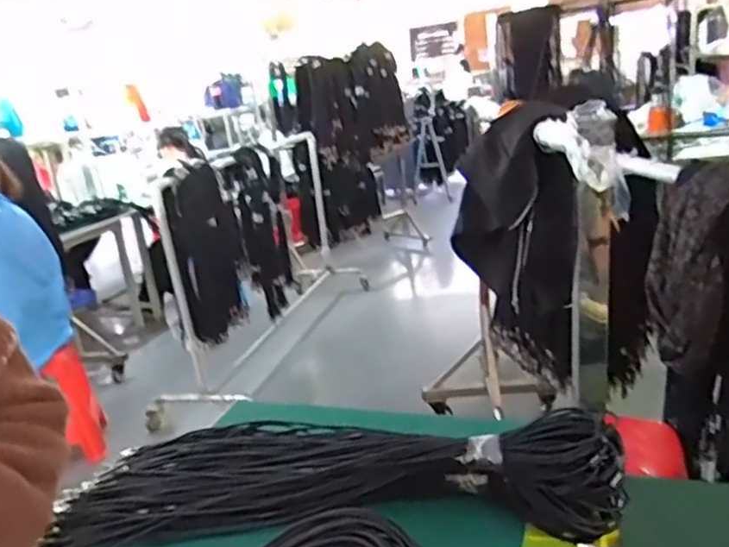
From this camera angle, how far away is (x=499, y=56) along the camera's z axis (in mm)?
2544

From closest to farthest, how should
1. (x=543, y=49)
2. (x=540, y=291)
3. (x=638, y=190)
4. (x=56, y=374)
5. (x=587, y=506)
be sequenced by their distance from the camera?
1. (x=587, y=506)
2. (x=540, y=291)
3. (x=638, y=190)
4. (x=56, y=374)
5. (x=543, y=49)

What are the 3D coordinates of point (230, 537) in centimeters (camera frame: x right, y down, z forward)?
(-15.7, 30.9, 74.1)

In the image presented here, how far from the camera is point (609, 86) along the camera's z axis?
8.668ft

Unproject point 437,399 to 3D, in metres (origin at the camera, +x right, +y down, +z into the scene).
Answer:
(0.269, 0.465, 2.371)

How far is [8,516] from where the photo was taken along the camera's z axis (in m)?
0.546

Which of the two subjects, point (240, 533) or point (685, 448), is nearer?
point (240, 533)

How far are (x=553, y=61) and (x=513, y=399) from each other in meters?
1.263

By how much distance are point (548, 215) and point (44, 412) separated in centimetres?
85.6

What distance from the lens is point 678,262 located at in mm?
1249

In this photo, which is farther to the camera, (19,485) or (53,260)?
(53,260)

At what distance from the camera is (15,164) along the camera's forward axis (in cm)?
252.1

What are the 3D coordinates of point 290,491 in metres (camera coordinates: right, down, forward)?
(-0.092, 0.270, 0.789)

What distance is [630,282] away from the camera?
1872 millimetres

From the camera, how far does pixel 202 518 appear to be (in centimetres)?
77.2

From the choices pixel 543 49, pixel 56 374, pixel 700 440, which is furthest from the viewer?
pixel 543 49

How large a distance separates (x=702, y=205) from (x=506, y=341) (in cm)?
93.5

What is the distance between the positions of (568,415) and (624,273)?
4.092 ft

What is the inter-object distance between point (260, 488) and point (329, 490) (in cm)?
9.3

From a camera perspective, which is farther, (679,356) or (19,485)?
(679,356)

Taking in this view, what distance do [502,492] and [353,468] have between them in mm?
182

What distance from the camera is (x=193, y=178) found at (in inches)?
92.85

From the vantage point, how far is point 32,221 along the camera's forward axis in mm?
2304
